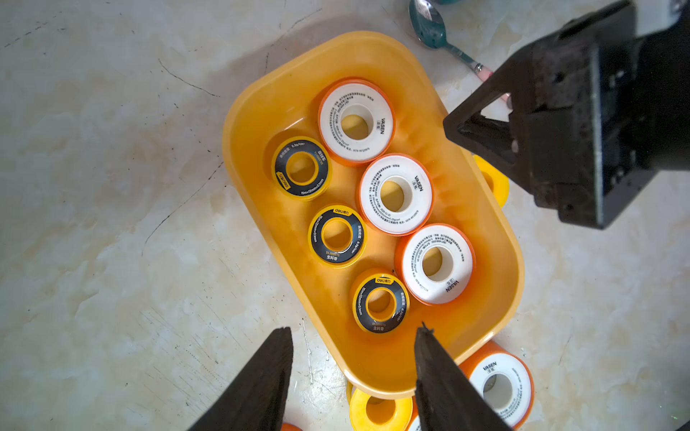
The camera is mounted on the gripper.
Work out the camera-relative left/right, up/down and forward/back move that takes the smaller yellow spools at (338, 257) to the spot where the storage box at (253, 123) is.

Left: 2.6 inches, up: 4.1 inches, back: 1.0 inches

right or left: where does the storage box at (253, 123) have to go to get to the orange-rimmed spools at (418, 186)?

Right

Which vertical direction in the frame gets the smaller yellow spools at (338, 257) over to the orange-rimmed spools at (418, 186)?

Up

